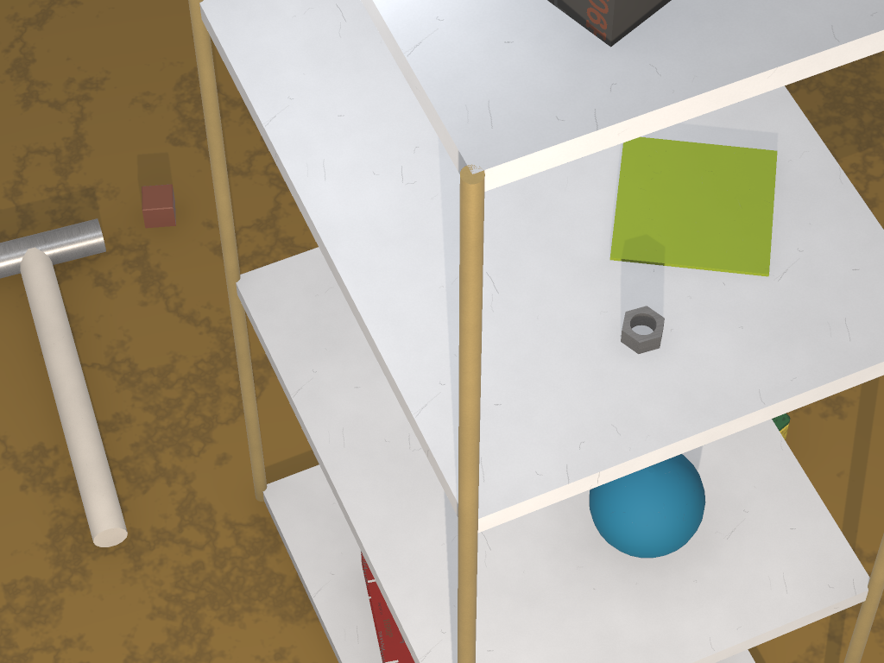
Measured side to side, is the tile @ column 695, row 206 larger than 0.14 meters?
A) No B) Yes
A
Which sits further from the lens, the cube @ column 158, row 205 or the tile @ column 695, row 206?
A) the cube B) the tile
A
